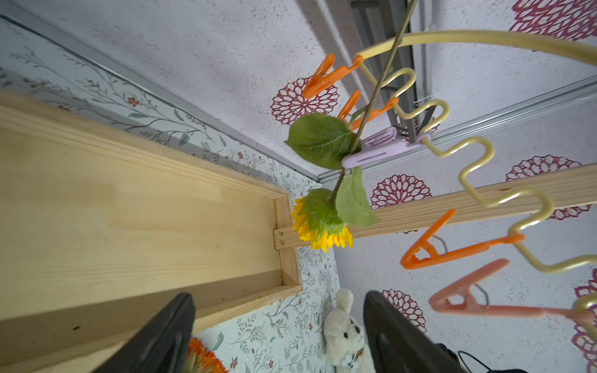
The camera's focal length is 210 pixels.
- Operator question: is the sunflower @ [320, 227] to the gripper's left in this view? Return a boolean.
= False
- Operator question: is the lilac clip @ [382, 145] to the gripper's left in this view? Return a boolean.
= False
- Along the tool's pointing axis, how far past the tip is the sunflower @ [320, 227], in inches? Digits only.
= 5.6
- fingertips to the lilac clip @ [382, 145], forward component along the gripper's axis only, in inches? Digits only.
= 5.2
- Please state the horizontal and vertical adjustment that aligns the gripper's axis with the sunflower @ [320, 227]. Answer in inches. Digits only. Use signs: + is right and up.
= 1.7, -2.7
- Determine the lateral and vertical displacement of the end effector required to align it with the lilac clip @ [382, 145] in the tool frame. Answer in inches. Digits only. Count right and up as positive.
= 3.7, 1.2
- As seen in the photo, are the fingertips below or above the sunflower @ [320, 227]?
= Below
